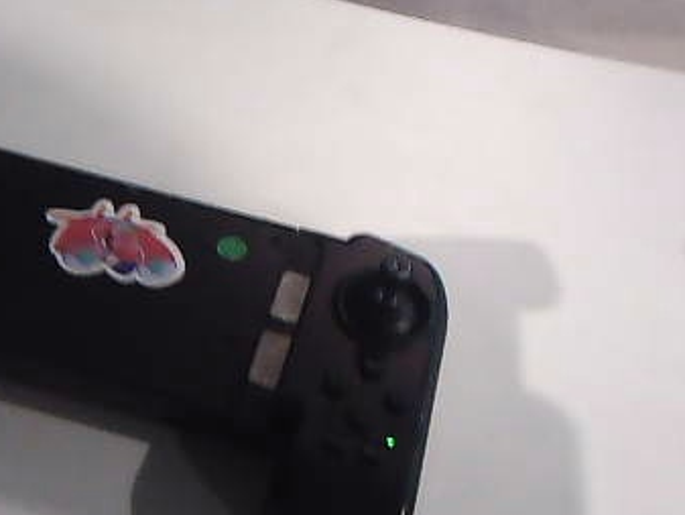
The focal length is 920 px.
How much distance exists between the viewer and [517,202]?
0.387 metres

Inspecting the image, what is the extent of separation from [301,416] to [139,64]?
0.217 metres

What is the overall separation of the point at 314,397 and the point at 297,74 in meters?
0.201

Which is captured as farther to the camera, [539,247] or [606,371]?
[539,247]

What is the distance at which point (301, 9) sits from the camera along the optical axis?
0.455 meters

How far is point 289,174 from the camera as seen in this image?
1.249 feet

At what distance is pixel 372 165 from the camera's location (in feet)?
1.280

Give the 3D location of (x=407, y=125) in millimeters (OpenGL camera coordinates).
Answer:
(29, 58, -410)

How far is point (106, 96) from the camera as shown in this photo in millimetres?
396

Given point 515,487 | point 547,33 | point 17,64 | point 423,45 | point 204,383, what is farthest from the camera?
point 547,33

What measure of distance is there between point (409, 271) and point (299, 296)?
0.037 meters

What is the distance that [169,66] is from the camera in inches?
16.31

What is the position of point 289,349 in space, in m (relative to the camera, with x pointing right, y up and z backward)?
(-0.016, -0.028, -0.279)

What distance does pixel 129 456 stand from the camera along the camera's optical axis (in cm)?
28.9

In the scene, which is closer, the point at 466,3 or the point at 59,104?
the point at 59,104

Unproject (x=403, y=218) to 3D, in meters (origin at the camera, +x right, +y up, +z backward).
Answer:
(0.024, 0.015, -0.372)

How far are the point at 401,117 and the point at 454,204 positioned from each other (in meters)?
0.055

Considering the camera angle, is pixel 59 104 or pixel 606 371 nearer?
pixel 606 371

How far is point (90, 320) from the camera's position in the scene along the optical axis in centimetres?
28.5

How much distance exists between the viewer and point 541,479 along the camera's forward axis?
12.02 inches

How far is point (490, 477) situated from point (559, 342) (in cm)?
6.4

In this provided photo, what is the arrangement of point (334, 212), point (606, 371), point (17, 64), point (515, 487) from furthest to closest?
1. point (17, 64)
2. point (334, 212)
3. point (606, 371)
4. point (515, 487)

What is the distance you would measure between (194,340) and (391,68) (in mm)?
199
